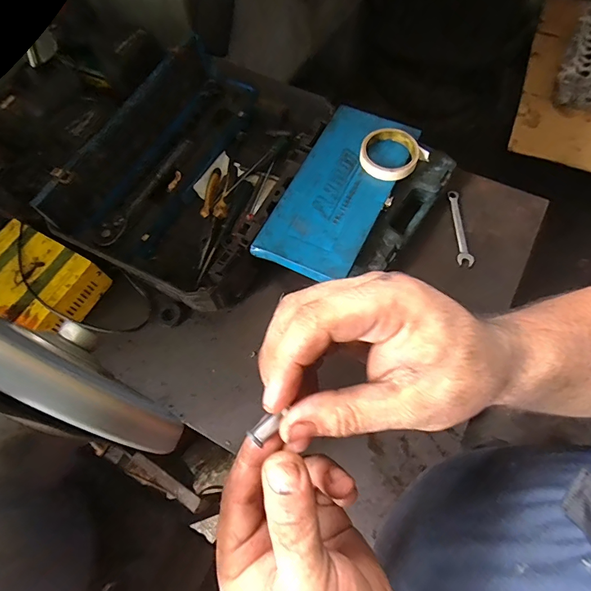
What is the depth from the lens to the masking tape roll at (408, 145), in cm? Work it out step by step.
Edge pixels: (359, 153), (429, 153)
Physical span parallel to the image plane ≈ 11.2 cm
Span in the image = 429 − 359 = 70 px
Focal length ≈ 390 px
Distance = focal length × physical span ÷ span in the image = 390 × 11.2 ÷ 70 = 62.4 cm
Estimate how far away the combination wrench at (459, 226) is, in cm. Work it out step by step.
Edge pixels: (449, 191), (467, 268)
Physical span parallel to the image plane ≈ 13.5 cm
Span in the image = √((467 − 449)² + (268 − 191)²) = 79 px
Distance = focal length × physical span ÷ span in the image = 390 × 13.5 ÷ 79 = 66.6 cm
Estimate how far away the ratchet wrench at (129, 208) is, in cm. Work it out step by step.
Edge pixels: (193, 143), (95, 244)
Physical span parallel to the image plane ≈ 23.6 cm
Span in the image = √((193 − 95)² + (244 − 143)²) = 141 px
Distance = focal length × physical span ÷ span in the image = 390 × 23.6 ÷ 141 = 65.3 cm
